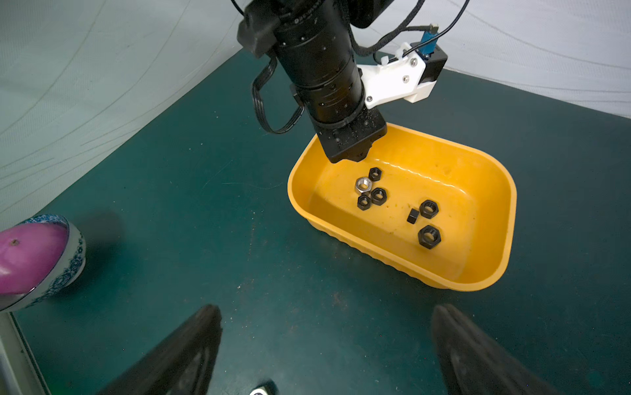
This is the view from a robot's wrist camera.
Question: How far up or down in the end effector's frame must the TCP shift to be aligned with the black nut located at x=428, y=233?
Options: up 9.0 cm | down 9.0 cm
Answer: down 9.0 cm

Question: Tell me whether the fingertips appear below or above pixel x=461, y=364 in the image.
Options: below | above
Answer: above

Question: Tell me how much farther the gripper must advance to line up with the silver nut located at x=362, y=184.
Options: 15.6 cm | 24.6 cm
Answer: 24.6 cm

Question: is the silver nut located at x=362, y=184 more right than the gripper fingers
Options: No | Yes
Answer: Yes

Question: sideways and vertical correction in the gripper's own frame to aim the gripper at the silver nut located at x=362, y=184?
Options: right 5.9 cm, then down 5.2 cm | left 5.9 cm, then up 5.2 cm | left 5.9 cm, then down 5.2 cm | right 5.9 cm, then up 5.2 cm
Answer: right 5.9 cm, then down 5.2 cm

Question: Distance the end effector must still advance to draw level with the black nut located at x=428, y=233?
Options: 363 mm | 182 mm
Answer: 182 mm

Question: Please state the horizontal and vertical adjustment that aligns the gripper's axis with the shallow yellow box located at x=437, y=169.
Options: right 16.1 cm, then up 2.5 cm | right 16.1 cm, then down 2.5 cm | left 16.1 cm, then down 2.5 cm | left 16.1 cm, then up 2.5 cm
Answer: right 16.1 cm, then down 2.5 cm

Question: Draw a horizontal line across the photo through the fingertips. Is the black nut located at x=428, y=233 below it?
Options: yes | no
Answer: no

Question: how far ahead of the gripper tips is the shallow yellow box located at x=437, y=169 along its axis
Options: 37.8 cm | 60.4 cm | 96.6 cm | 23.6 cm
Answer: 23.6 cm

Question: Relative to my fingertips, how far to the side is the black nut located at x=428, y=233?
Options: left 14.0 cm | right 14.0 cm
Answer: right 14.0 cm

